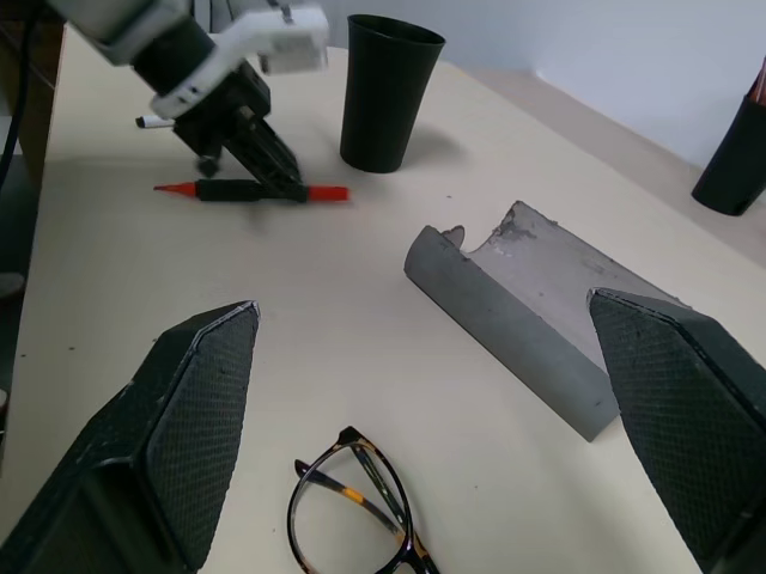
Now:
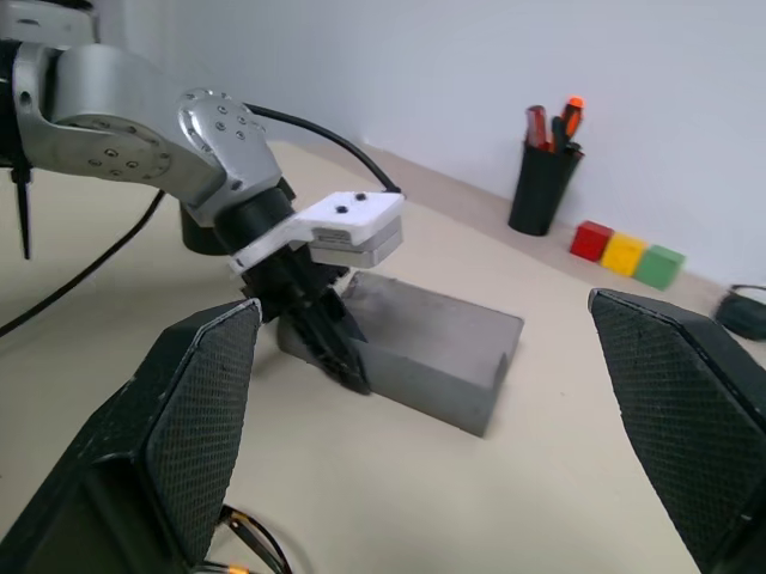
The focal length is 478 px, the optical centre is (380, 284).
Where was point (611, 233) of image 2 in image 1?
out of view
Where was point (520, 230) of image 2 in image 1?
[706, 204]
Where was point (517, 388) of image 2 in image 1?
hidden
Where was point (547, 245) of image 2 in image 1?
[738, 227]
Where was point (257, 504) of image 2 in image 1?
[380, 434]
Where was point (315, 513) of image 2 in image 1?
[435, 460]
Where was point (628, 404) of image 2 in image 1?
on the gripper
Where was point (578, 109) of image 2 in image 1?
out of view
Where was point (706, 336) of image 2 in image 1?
on the gripper
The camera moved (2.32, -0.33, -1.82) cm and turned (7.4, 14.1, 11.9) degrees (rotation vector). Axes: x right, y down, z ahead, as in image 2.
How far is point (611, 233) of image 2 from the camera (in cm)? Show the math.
Same point in image 1: out of view, so can't triangulate
Depth by eye ≈ 60.6 cm
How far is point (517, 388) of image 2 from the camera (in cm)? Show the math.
Same point in image 1: hidden, so can't triangulate
Depth by eye ≈ 33.7 cm
